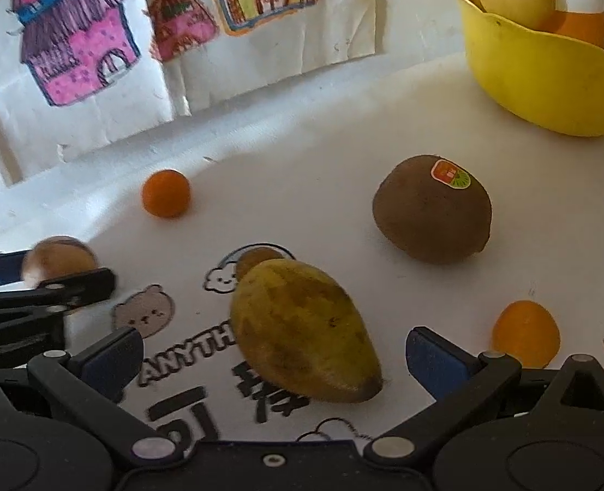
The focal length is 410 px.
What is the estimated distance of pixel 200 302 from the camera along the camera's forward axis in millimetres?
220

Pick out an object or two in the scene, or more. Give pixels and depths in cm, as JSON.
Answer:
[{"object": "white cartoon-printed tablecloth", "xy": [543, 205], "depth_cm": 23.8}, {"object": "creased white paper wall covering", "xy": [279, 56], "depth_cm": 29.0}]

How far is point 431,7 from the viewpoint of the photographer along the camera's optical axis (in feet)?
1.07

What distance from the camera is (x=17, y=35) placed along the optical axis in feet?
0.61

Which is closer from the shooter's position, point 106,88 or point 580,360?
point 580,360

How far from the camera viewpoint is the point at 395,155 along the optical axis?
0.28 metres

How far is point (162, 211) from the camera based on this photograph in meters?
0.26

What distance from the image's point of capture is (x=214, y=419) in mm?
177

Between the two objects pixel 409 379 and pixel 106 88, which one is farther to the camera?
pixel 106 88

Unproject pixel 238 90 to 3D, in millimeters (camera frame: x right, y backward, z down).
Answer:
(-48, -292, -117)

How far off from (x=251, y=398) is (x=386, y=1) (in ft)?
1.06

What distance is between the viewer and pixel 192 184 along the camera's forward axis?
28.2 centimetres

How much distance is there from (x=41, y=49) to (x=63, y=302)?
16.5 centimetres

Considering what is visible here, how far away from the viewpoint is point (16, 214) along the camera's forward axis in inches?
10.52

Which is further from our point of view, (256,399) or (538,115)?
(538,115)

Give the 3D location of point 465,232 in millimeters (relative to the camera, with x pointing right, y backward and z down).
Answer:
(82, -194, -6)

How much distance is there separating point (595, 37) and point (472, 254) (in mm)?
203

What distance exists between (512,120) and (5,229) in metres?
0.43
